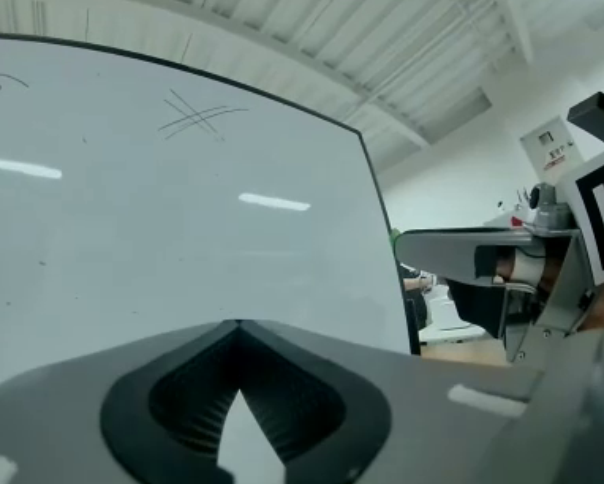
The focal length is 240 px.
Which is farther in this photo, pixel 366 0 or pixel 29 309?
pixel 366 0

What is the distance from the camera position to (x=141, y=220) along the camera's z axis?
0.30m

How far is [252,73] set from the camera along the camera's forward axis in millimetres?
1829

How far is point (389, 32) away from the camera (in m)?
1.71

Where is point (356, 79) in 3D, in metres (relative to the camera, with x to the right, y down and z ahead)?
(0.659, -1.681, 2.240)

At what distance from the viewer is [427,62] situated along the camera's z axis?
6.814 ft

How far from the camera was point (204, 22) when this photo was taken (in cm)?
111.9

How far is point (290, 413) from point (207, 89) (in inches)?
23.52

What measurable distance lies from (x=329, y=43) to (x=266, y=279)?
2.29m

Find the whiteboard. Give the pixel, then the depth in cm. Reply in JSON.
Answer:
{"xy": [113, 263], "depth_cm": 26.3}

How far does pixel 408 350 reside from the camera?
0.65 metres

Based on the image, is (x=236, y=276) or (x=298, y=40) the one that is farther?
(x=298, y=40)

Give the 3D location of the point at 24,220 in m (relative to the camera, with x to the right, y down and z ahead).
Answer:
(-0.368, -0.015, 0.186)

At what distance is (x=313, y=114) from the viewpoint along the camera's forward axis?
692mm

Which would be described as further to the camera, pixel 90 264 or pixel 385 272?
pixel 385 272

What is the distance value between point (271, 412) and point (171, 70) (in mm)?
619

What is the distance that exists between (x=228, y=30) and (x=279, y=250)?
174.7cm

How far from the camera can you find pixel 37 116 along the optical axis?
7.99 inches
